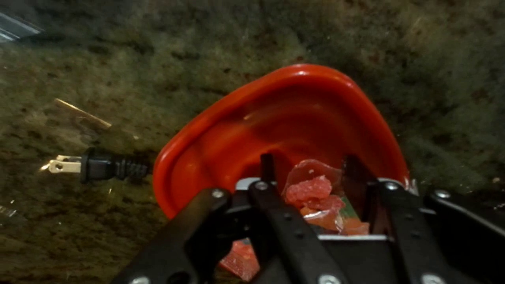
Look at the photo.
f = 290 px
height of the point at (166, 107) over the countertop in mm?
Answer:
0 mm
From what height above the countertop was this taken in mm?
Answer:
167 mm
